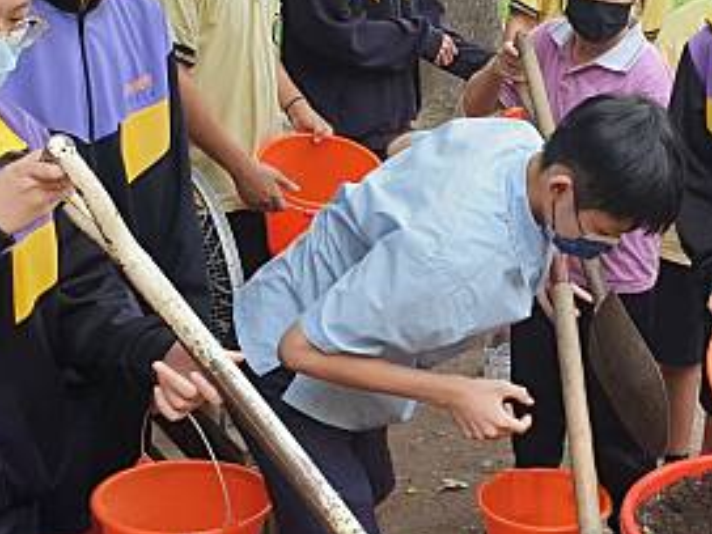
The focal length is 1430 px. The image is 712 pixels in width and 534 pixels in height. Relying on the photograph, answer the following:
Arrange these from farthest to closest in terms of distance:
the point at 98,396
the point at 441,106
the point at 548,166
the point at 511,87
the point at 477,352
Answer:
the point at 441,106, the point at 477,352, the point at 511,87, the point at 98,396, the point at 548,166

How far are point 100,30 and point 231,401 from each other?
3.41 feet

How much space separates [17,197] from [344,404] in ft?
2.51

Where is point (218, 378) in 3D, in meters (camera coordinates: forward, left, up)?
(1.95, 0.18, -0.15)

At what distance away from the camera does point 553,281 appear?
2.57m

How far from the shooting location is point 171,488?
9.83 feet

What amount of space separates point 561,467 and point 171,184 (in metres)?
1.41

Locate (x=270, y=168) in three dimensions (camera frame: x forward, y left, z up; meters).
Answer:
(3.50, 0.20, 0.24)

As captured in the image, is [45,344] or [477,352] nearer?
[45,344]

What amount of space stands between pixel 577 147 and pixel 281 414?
28.5 inches

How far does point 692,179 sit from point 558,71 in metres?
0.52

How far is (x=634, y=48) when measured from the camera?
3475mm

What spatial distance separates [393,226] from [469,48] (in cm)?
214

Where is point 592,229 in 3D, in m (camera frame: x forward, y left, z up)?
(2.18, -0.37, 0.06)

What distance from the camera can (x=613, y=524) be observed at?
3619mm

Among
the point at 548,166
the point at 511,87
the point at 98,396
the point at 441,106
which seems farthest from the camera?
the point at 441,106

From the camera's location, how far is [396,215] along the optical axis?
2.25 metres

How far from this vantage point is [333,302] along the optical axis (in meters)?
2.20

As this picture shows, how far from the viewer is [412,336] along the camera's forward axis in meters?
2.17

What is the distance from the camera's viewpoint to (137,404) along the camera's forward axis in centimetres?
294

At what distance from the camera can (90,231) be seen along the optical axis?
1.97 meters

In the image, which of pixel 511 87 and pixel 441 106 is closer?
pixel 511 87
